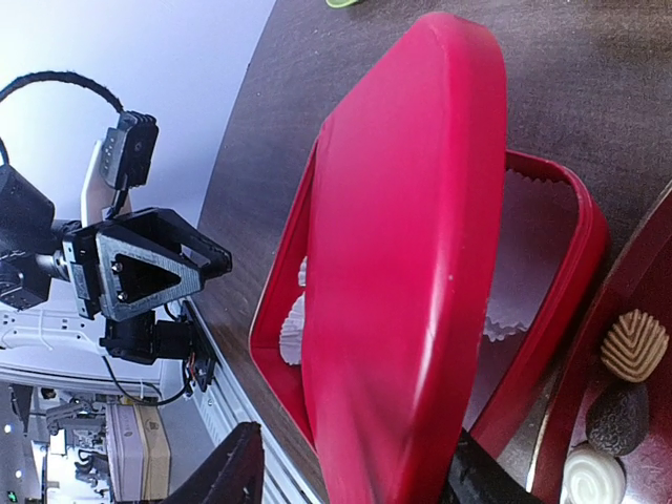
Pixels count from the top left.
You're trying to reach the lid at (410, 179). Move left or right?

Going by the photo, right.

